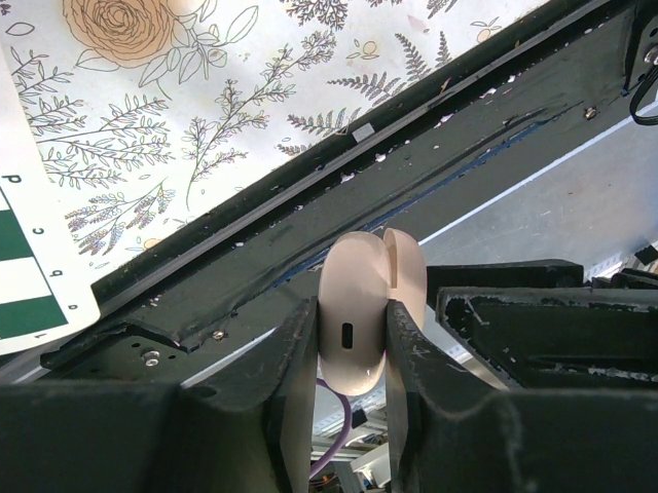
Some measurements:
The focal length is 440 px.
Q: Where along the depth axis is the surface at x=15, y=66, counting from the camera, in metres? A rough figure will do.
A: 0.18 m
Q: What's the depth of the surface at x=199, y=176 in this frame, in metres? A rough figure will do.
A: 0.26 m
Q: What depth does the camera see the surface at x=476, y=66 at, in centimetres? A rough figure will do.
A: 27 cm
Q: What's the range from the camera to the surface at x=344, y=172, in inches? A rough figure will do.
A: 12 in
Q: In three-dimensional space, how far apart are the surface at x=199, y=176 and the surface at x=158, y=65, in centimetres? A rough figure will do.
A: 7 cm
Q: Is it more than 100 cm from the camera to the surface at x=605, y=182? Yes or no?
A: No
